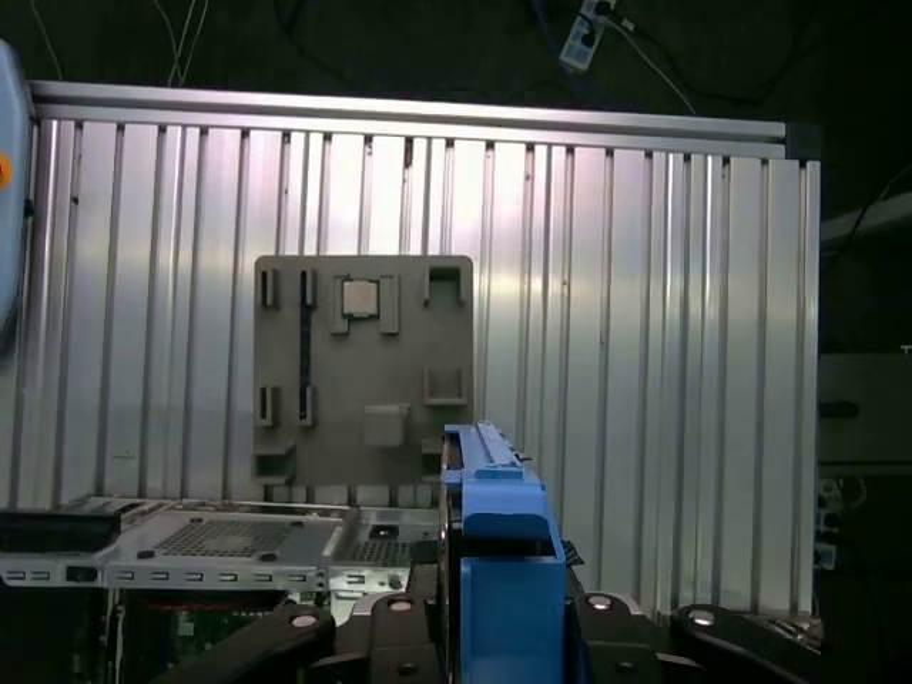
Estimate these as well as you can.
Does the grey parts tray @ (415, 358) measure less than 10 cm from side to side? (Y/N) N.
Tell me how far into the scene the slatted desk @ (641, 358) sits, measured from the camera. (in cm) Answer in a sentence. From where the picture was taken, the slatted desk @ (641, 358) is about 55.5 cm away.
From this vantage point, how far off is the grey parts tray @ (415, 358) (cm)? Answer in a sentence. The image puts the grey parts tray @ (415, 358) at a depth of 53.6 cm.
